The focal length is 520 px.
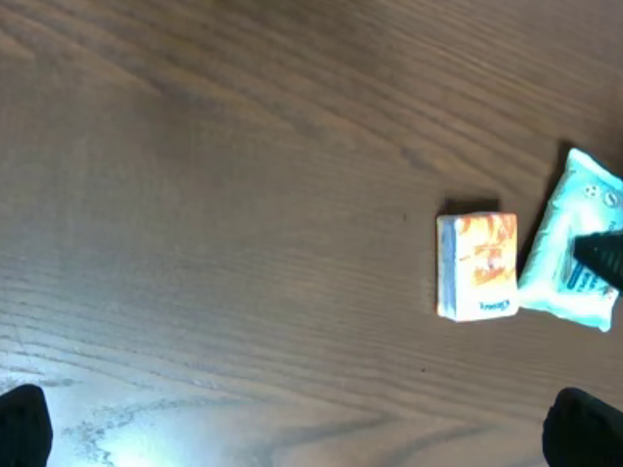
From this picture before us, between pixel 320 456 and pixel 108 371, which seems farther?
pixel 320 456

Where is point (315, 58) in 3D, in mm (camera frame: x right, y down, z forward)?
(2, -118, 351)

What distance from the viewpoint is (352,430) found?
373 mm

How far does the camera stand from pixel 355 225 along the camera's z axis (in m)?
0.37

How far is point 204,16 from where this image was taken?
325 millimetres

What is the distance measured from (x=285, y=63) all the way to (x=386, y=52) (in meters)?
0.08

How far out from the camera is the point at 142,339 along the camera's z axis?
1.056 ft

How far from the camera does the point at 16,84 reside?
0.29m

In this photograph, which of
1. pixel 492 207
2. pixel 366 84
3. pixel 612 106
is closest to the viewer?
pixel 366 84

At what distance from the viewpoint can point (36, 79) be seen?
11.61 inches

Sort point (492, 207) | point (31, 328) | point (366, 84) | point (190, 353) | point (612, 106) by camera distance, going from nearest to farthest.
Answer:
point (31, 328) < point (190, 353) < point (366, 84) < point (492, 207) < point (612, 106)

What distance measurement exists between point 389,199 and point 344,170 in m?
0.04

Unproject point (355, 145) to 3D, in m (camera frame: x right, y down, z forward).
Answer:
(0.030, -0.061, 0.364)

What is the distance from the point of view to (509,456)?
0.42 meters

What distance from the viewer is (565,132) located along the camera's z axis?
42.6 cm

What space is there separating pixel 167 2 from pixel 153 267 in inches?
6.46

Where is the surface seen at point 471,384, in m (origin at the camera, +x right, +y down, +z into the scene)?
(0.122, 0.116, 0.405)

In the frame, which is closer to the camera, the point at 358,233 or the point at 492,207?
the point at 358,233

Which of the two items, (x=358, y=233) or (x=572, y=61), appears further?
(x=572, y=61)

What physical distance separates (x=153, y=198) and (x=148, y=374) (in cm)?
11.1

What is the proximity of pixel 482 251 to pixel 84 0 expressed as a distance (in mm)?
301

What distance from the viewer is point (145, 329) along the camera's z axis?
0.32 m
